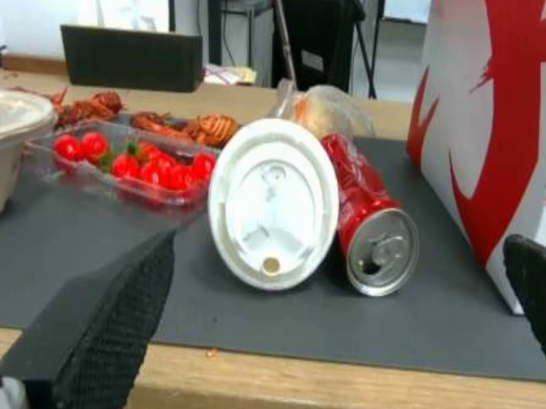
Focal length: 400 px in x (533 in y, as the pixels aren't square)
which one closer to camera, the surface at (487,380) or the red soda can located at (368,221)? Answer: The surface at (487,380)
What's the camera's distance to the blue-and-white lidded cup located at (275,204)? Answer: 264mm
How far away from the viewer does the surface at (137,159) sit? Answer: 394mm
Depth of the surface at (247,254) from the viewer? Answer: 267mm
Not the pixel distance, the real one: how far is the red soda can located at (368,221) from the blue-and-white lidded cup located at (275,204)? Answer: 63mm
